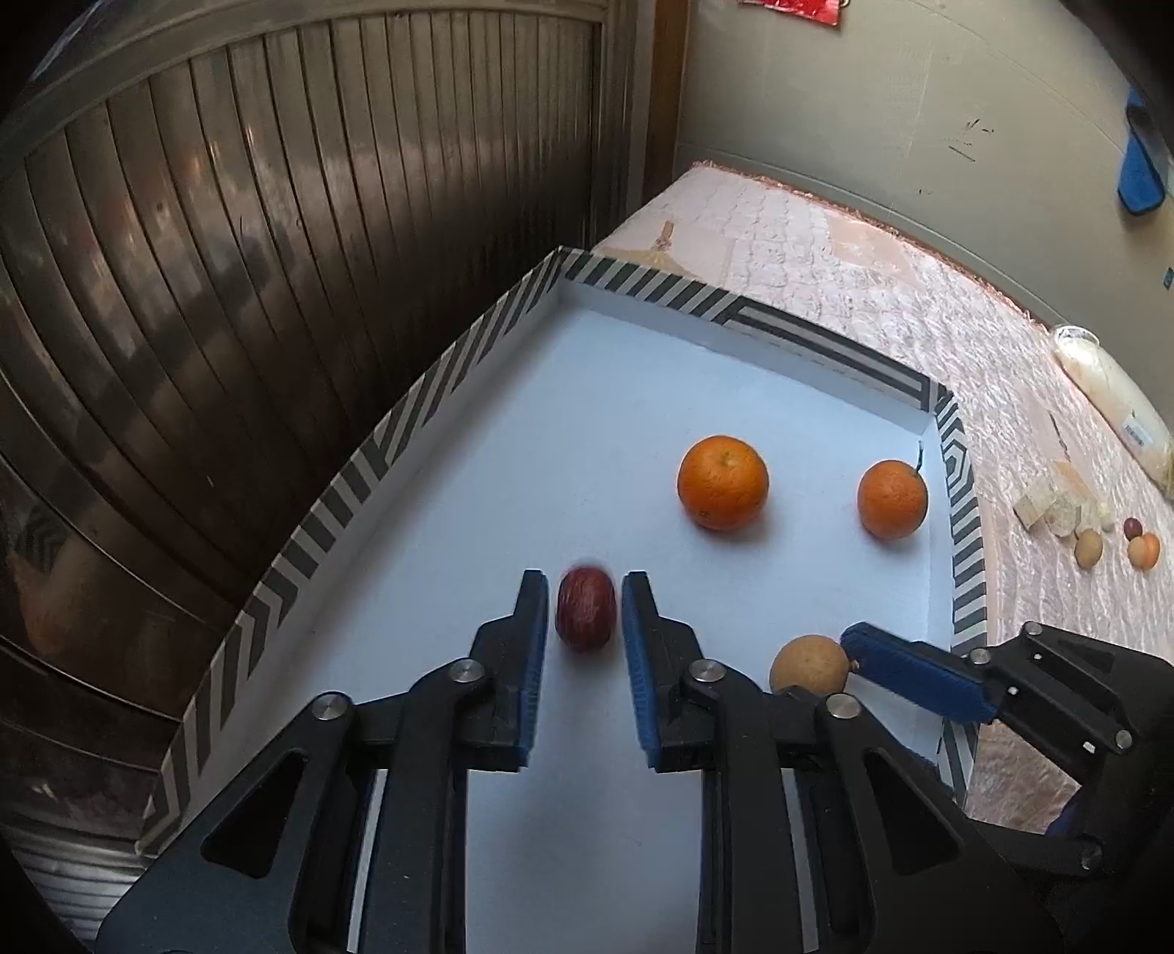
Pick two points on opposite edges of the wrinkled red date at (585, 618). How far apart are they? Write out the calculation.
Actual size ≈ 2.6 cm
Edge pixels: (585, 566), (585, 651)
Apparent size = 651 - 566 = 85 px
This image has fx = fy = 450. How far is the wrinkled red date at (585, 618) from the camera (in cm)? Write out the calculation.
Distance = focal length · actual size / apparent size = 450 · 2.6 / 85 = 13.8 cm
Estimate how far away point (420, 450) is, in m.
0.170
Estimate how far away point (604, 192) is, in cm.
53.7
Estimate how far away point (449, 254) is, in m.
0.324
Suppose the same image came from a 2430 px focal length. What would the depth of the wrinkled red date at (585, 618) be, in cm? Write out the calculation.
Distance = focal length · actual size / apparent size = 2430 · 2.6 / 85 = 74.3 cm
